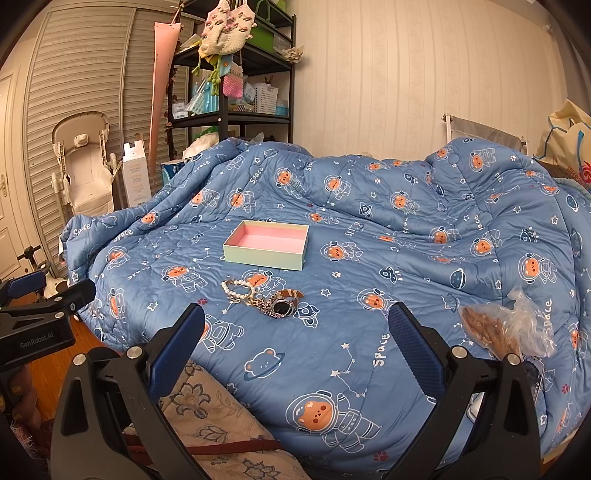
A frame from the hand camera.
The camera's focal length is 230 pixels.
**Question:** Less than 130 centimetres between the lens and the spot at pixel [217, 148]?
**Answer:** Yep

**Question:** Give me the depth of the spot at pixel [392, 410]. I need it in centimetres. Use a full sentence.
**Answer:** The distance from the camera to the spot at pixel [392, 410] comes out to 22.5 centimetres.

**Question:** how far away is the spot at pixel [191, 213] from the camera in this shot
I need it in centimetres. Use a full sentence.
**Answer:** From the lens, the spot at pixel [191, 213] is about 75.1 centimetres away.

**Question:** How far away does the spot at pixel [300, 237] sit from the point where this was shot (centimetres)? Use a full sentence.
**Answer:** Along the camera's viewing axis, the spot at pixel [300, 237] is 66.3 centimetres out.

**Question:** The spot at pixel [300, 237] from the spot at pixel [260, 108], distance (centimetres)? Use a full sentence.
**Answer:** The spot at pixel [300, 237] and the spot at pixel [260, 108] are 107.1 centimetres apart.

